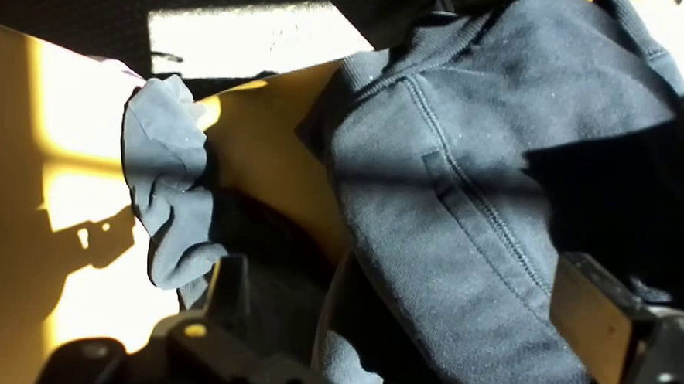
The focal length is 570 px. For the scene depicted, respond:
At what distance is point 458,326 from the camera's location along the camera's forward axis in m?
0.305

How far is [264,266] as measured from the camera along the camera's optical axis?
0.554 meters

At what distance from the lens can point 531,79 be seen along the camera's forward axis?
13.52 inches

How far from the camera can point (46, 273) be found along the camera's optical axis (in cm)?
40.7

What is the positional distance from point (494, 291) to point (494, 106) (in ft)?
0.369

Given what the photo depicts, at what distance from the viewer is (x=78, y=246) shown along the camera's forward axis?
44.0 centimetres

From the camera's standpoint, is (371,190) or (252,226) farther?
(252,226)

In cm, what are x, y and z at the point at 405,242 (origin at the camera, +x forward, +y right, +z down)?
(32.4, 3.6, 2.9)

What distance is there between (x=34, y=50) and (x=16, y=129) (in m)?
0.070

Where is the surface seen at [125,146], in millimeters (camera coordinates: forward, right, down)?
(512, -199, -42)

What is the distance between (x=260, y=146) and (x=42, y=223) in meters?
0.235

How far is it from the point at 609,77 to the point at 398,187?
0.132m

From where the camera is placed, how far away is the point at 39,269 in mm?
401

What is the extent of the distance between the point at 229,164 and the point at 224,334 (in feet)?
1.636

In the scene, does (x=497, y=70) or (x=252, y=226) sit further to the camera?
(x=252, y=226)

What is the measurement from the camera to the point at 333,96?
0.421 metres

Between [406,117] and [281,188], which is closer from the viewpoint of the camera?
[406,117]

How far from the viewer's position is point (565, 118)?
1.103 ft

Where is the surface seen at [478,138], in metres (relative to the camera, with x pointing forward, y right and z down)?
(0.342, 0.079, -0.031)

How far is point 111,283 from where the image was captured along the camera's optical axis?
1.533ft

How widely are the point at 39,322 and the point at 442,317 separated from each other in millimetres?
288
